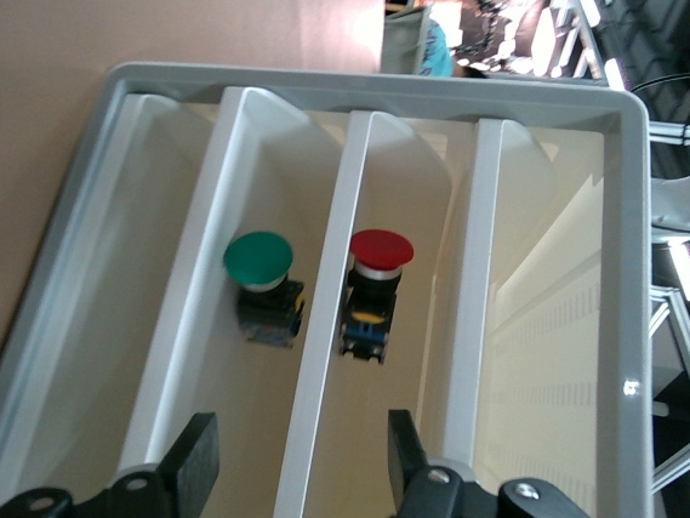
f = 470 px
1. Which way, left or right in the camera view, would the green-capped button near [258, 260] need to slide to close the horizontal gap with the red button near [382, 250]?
right
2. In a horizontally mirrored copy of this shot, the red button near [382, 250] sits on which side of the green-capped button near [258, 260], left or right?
left
